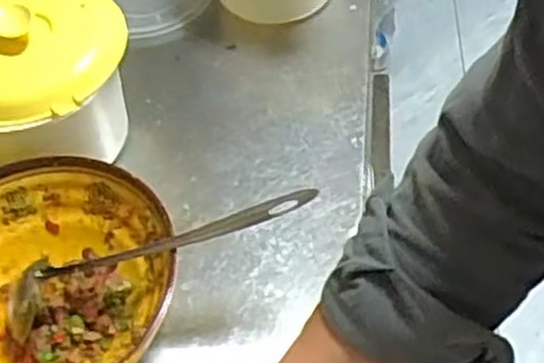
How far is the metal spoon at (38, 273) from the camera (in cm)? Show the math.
Opposite edges: (11, 339), (314, 189)
True size across the line of sight ≈ 26.1 cm
Size in pixels = √((314 − 11)² + (339 − 189)²) = 338 px
Focal length ≈ 780 px
Distance from the camera = focal length × true size / size in pixels = 780 × 26.1 / 338 = 60.2 cm
